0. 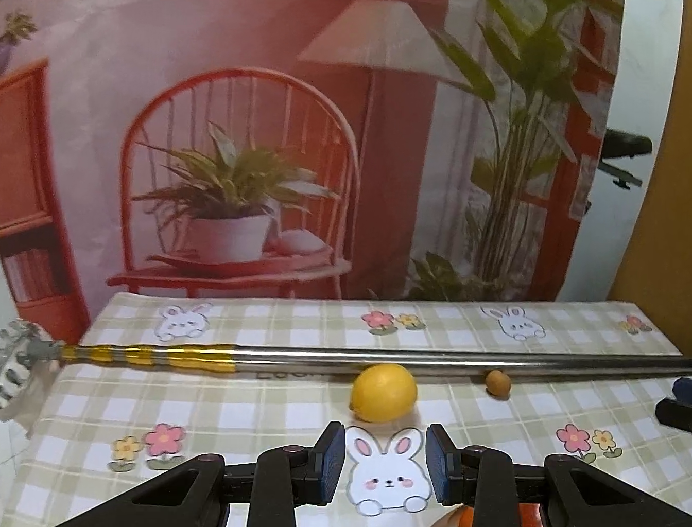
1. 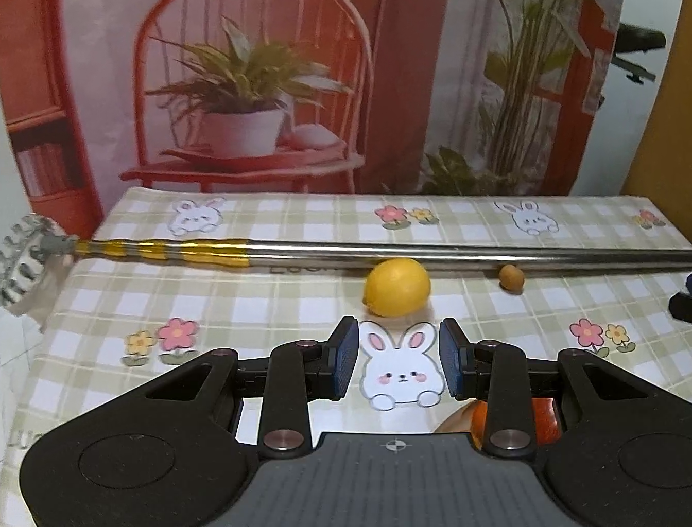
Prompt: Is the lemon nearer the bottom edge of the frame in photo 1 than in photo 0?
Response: no

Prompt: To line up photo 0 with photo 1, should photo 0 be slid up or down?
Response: up

